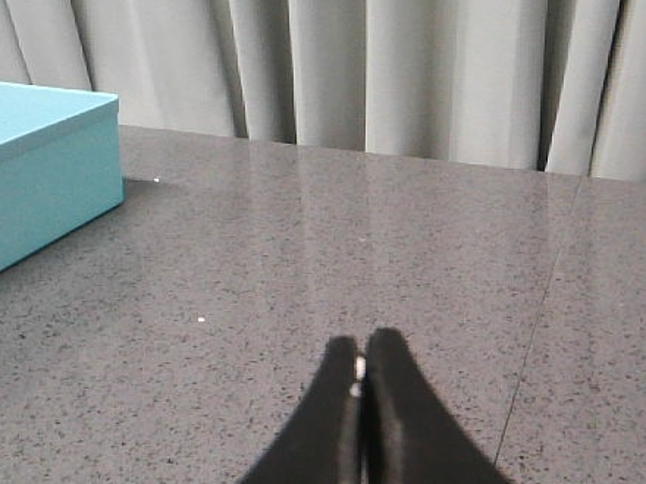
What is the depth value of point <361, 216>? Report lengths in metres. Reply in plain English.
0.64 metres.
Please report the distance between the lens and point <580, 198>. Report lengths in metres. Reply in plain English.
It's roughly 0.65 metres from the lens.
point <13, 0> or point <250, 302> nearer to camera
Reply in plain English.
The closer one is point <250, 302>.
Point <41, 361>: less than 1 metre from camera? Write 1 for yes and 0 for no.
1
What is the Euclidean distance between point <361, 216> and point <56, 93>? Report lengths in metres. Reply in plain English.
About 0.30 metres.
